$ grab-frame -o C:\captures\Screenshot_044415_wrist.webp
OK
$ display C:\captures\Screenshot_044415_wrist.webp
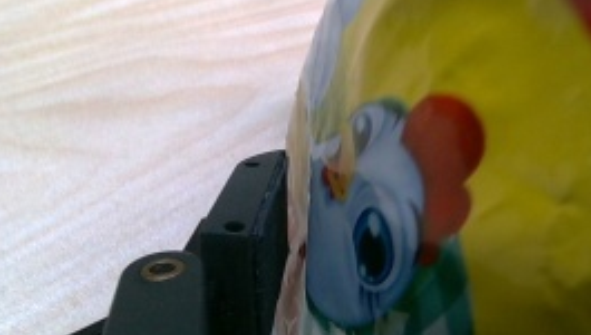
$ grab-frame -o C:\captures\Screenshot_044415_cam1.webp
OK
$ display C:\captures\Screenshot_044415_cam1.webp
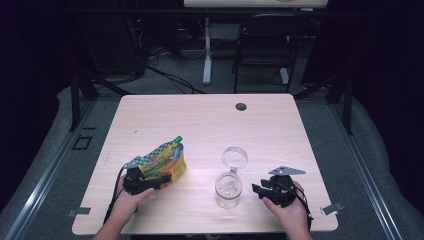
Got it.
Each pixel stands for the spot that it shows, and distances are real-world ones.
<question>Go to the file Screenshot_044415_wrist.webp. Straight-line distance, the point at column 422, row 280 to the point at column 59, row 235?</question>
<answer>10.9 cm</answer>
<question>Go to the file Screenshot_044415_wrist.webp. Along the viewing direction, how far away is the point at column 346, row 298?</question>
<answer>7.5 cm</answer>
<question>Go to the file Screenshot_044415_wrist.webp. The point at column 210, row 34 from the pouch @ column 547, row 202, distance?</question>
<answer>16.4 cm</answer>
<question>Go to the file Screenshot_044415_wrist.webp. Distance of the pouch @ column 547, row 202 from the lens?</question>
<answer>4.8 cm</answer>
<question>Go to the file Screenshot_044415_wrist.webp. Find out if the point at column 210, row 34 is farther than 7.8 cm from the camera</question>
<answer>yes</answer>
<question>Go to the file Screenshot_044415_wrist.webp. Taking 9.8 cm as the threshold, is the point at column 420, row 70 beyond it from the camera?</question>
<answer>no</answer>
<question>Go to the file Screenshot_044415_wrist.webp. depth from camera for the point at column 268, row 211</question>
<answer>9.2 cm</answer>
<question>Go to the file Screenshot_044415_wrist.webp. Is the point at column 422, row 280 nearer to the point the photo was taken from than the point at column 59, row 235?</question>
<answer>yes</answer>
